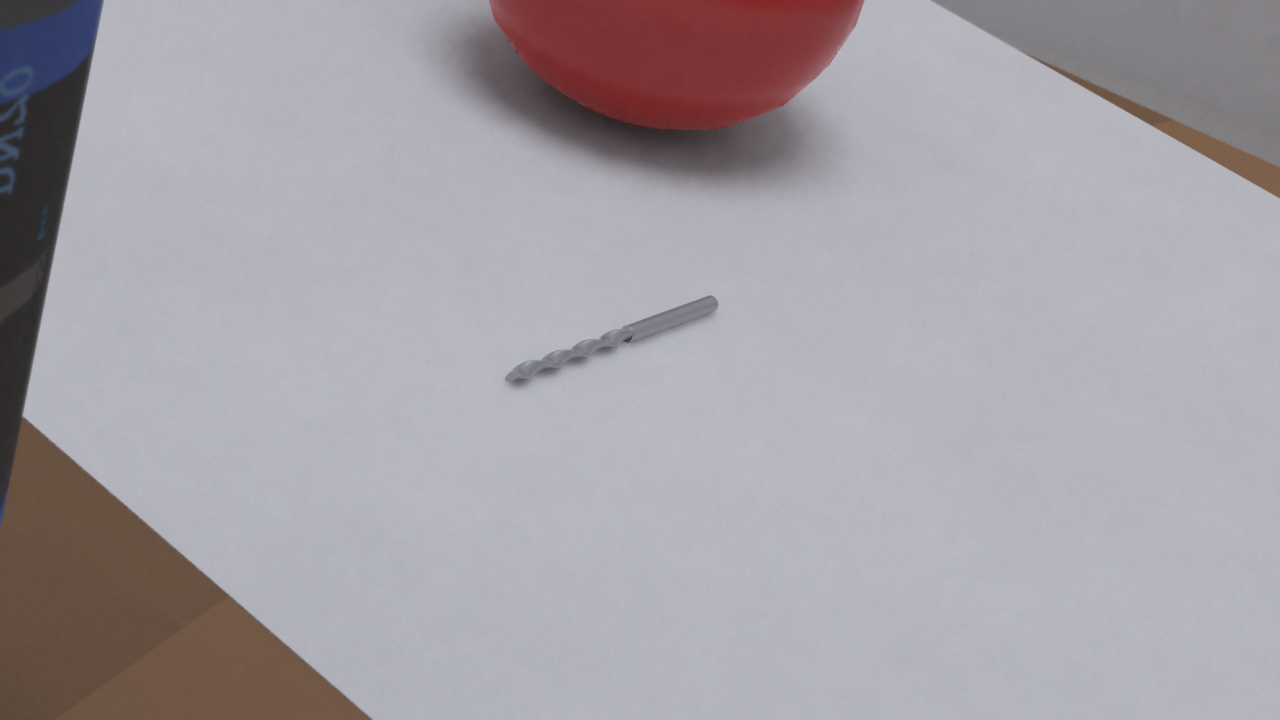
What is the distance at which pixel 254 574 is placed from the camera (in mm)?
366

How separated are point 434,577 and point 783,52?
0.559 ft

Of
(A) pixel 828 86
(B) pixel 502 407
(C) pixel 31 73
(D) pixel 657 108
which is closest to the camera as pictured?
(C) pixel 31 73

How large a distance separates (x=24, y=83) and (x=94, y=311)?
0.19 m

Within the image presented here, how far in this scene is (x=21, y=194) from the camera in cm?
24.1

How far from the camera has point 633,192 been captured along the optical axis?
1.678ft

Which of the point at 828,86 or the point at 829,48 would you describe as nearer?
the point at 829,48

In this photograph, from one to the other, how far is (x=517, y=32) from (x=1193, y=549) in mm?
169

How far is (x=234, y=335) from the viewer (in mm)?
421

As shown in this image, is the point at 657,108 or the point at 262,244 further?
the point at 657,108

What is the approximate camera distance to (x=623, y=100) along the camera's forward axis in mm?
516

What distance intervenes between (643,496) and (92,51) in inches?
7.08

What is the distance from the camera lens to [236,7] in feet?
1.76

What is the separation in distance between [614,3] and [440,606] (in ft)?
0.54

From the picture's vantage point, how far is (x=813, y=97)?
58.2 centimetres

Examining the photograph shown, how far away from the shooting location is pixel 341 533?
38.1 cm

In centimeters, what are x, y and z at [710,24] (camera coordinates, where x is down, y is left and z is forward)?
(-6.4, -1.3, 50.0)

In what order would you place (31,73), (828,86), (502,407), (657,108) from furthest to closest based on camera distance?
1. (828,86)
2. (657,108)
3. (502,407)
4. (31,73)

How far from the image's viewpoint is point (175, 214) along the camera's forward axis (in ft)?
1.48

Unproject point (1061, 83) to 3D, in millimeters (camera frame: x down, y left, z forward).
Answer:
(-67, -102, 635)

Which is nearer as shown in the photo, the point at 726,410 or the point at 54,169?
the point at 54,169

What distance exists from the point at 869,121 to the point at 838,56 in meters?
0.04

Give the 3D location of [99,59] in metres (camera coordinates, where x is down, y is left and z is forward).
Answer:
(-0.057, 0.102, 0.496)
